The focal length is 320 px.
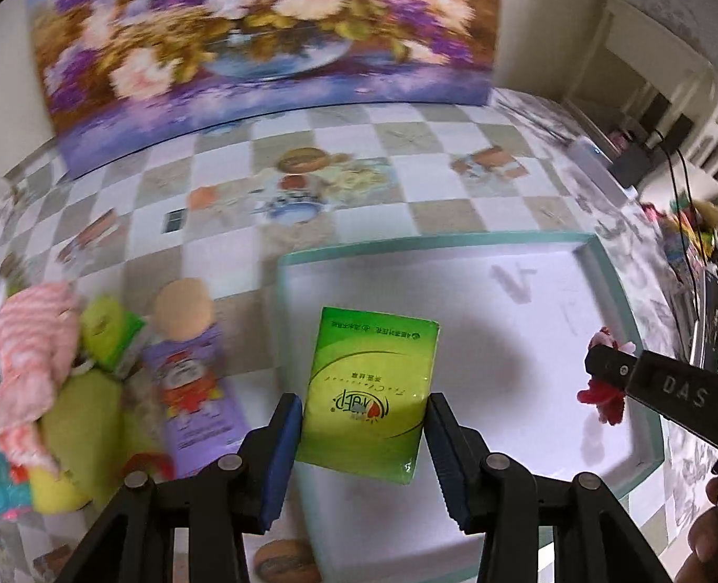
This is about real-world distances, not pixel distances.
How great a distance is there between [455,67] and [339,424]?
0.430 m

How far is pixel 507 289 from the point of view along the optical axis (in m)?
0.245

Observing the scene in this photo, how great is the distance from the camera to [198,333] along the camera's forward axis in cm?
20.7

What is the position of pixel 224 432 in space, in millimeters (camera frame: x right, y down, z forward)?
(-85, 87, 175)

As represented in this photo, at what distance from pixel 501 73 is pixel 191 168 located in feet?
1.639

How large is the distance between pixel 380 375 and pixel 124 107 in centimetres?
41.2

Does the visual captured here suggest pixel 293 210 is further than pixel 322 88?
No

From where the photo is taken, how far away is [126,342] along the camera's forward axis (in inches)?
7.28

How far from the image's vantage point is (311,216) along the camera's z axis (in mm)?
266

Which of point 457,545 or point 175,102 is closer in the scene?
point 457,545

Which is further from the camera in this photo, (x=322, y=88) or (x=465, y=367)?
(x=322, y=88)

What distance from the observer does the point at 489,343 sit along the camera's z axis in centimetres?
22.3

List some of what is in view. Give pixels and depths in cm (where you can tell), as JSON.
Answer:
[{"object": "white tray", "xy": [466, 239], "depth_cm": 23.6}, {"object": "flower painting", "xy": [256, 37]}, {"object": "toy", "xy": [603, 405], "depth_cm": 13.3}, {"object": "green tissue pack", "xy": [369, 391], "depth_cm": 11.2}]

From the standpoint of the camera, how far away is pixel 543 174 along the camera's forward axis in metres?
0.324

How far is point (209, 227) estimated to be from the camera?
0.257 m

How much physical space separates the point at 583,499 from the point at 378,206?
10.20 inches

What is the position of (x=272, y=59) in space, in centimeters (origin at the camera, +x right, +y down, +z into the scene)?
(-9.7, -26.6, 28.6)

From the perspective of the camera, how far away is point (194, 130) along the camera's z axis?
318 mm
